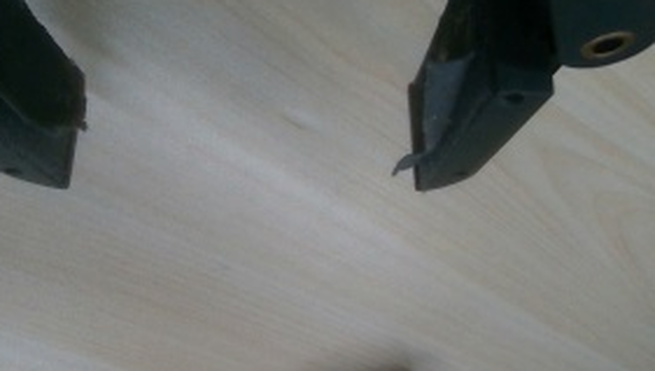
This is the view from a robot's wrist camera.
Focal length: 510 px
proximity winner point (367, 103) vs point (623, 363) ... point (367, 103)
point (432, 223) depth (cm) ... 16.2
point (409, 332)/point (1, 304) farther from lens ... point (409, 332)
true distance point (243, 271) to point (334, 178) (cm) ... 4.0
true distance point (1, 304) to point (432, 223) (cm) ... 13.0
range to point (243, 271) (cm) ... 15.3
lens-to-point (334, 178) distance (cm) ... 14.6
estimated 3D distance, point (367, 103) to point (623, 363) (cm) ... 17.1
